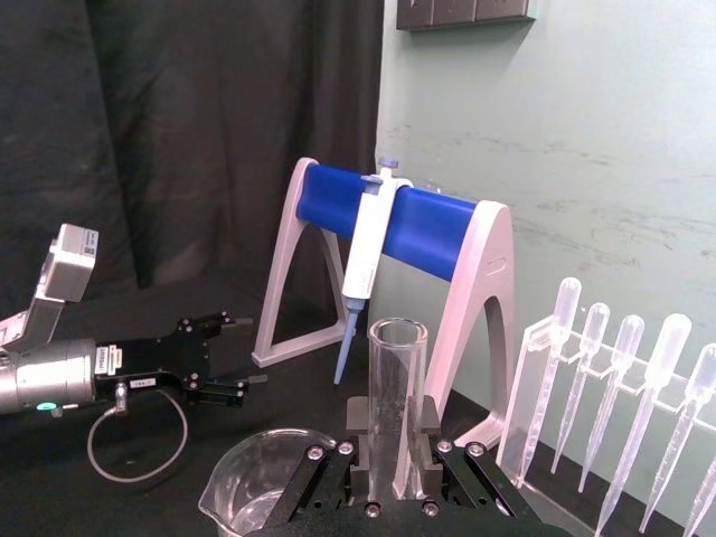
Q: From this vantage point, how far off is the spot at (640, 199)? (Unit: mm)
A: 618
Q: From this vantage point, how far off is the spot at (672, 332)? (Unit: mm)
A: 271
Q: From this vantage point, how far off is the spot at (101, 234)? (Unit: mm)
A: 736
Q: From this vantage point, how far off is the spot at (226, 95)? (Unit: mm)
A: 781
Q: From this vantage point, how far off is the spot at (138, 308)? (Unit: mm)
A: 743
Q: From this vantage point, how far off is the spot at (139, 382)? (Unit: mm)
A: 397
